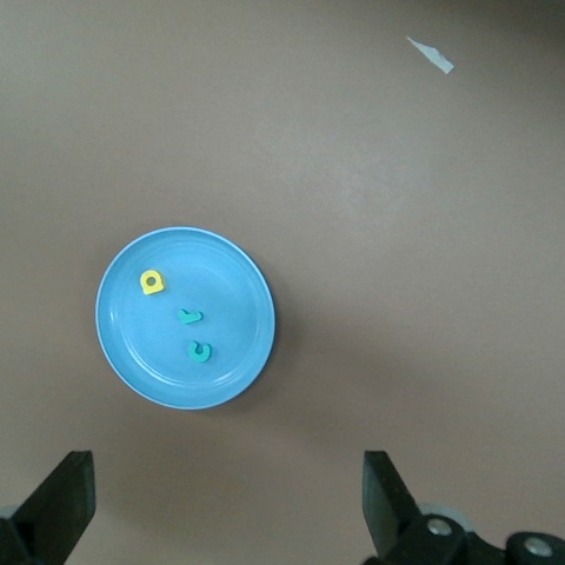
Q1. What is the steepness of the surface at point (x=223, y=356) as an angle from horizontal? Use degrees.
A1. 5

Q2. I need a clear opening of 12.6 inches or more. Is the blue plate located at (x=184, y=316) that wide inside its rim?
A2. No

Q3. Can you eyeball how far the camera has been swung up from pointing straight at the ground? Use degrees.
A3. 8

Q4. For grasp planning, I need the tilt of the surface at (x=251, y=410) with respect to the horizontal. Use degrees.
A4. 0

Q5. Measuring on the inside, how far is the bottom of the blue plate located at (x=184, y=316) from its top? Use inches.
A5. 0.8

